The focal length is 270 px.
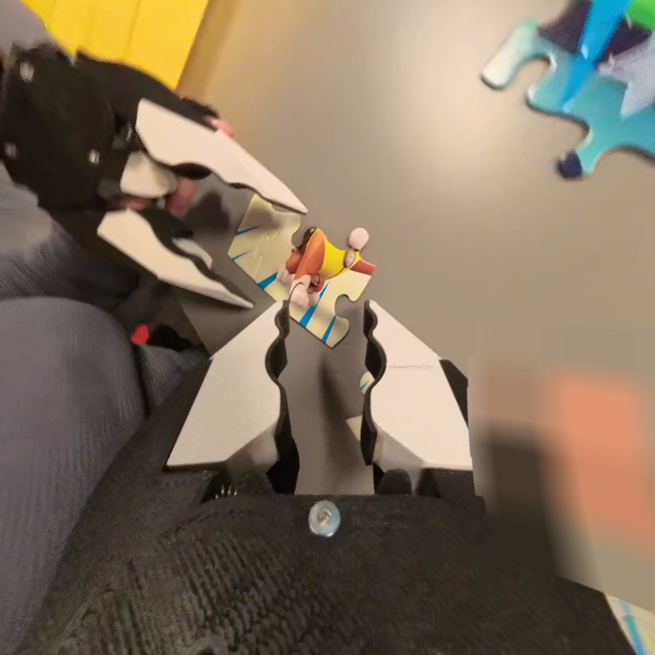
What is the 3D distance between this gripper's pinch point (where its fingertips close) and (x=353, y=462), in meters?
0.096

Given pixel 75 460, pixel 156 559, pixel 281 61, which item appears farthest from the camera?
pixel 281 61

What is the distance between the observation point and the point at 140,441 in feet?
0.223

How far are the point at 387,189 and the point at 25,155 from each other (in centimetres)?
20.0

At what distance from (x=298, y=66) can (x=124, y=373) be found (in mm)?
291

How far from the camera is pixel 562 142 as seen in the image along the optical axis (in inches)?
4.65

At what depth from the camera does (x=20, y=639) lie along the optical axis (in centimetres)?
13.2

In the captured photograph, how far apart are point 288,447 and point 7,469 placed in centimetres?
16.6

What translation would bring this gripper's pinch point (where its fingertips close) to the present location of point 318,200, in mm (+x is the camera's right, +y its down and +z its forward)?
(-6, -74, 37)

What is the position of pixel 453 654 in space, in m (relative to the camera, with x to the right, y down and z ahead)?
(0.017, 0.044, 0.037)

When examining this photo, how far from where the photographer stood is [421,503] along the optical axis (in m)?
0.052

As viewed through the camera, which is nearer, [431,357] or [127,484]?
[127,484]

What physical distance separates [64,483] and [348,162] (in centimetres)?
27.2

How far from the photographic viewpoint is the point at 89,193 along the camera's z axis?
0.517ft

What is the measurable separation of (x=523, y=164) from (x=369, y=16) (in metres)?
0.147

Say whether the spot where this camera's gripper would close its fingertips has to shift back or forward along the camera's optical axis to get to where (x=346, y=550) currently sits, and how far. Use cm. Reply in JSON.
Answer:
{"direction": "back", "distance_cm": 10.7}

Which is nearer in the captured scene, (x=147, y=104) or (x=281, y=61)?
(x=147, y=104)

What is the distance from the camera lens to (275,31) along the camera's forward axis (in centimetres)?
22.3

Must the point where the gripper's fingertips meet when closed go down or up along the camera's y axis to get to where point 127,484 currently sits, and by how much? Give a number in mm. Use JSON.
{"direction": "down", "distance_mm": 47}

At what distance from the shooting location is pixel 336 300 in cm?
17.7

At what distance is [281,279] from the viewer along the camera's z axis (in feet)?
0.673

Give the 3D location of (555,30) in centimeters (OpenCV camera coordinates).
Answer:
(10.0, -13.1, 12.1)

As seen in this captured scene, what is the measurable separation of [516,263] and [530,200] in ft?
0.093

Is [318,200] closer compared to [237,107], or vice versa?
[318,200]

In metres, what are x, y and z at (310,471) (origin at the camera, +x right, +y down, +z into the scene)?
(-0.011, 0.095, 0.181)

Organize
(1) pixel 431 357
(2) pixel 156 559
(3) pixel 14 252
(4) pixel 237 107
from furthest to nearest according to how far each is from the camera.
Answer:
(3) pixel 14 252, (4) pixel 237 107, (1) pixel 431 357, (2) pixel 156 559

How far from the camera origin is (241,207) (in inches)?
9.26
